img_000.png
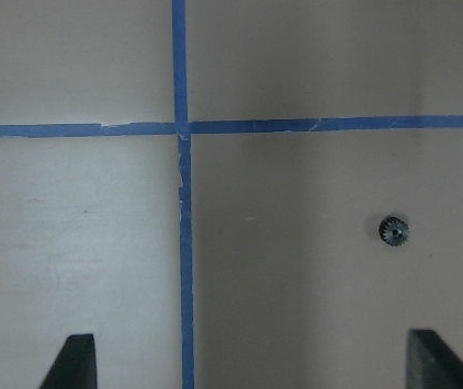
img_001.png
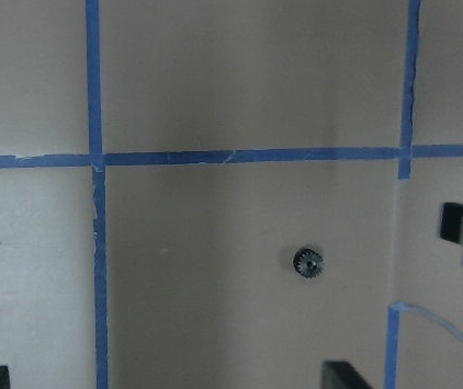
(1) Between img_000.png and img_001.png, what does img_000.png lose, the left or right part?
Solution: Right.
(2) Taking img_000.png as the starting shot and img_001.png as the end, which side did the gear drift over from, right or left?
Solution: Right.
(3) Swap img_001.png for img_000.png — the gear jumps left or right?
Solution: Right.
